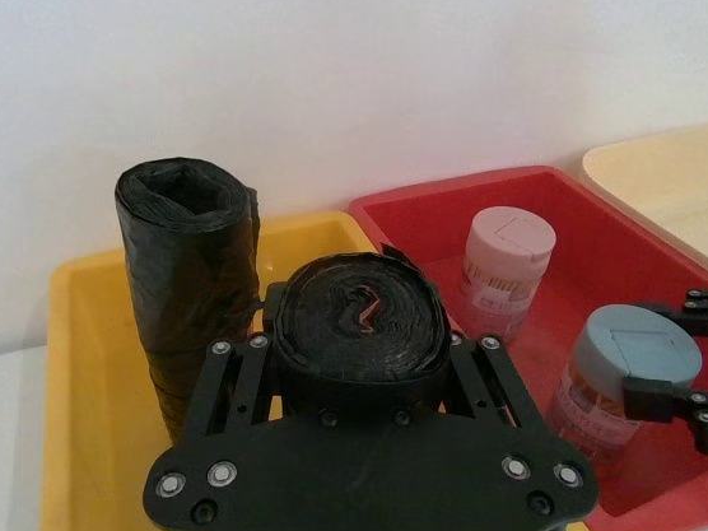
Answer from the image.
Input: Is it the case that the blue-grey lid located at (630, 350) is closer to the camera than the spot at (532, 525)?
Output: nope
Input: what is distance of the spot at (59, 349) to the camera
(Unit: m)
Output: around 0.250 meters
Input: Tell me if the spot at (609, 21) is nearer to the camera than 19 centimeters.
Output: nope
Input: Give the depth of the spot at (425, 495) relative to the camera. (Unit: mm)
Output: around 94 millimeters
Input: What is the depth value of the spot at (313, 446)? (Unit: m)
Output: around 0.104 meters
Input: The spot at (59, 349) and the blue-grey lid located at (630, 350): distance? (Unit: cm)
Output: around 28.5 centimeters
